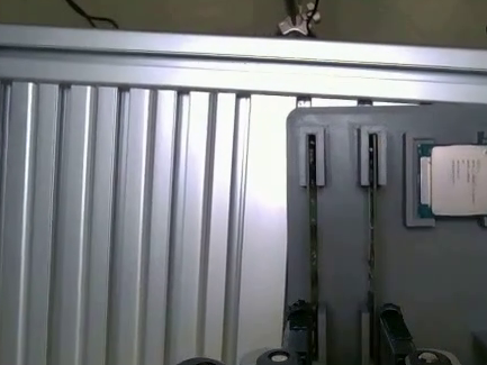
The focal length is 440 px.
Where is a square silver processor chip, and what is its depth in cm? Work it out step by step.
Pixel: (460, 178)
Endpoints: (461, 145), (461, 216)
Size in the image = 216 - 145 = 71 px
Actual size ≈ 4.2 cm
Depth = focal length · actual size / size in the image = 440 · 4.2 / 71 = 26.0 cm
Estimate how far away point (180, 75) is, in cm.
28.7
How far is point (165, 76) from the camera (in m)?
0.29
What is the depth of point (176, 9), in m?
1.11
